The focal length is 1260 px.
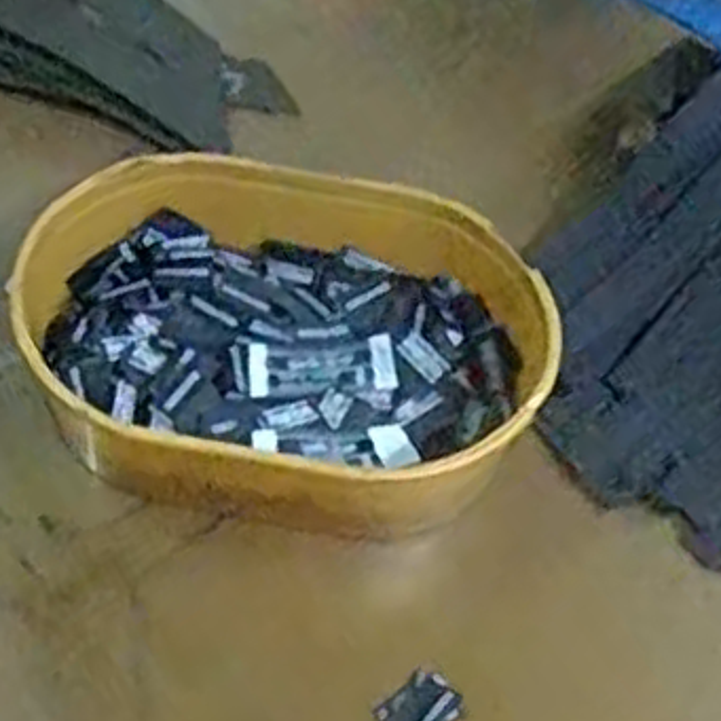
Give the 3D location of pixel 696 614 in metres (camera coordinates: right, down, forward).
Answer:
(0.117, 0.089, 0.452)

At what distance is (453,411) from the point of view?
466 mm

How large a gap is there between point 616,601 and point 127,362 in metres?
0.195

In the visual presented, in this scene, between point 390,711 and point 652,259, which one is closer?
point 390,711

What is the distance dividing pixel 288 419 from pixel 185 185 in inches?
3.96

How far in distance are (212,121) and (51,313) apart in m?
0.141

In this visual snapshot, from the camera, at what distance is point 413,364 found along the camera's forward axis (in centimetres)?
45.8

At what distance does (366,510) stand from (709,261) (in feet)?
0.561

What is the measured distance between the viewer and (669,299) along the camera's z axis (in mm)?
491

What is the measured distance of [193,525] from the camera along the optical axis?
1.499ft

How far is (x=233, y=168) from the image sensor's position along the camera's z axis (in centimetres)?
48.1

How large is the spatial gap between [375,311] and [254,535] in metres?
0.097

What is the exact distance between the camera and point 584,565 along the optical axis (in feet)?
1.516

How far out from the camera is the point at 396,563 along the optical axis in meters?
0.463

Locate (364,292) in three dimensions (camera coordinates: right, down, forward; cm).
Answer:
(0.1, -2.6, 49.1)

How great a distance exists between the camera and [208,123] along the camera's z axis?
565mm

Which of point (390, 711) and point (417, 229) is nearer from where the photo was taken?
point (390, 711)

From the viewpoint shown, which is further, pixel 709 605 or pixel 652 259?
pixel 652 259

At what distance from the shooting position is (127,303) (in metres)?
0.477

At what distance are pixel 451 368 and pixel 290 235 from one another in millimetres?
85

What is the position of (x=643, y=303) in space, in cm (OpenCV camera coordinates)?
(10.9, -2.2, 49.3)
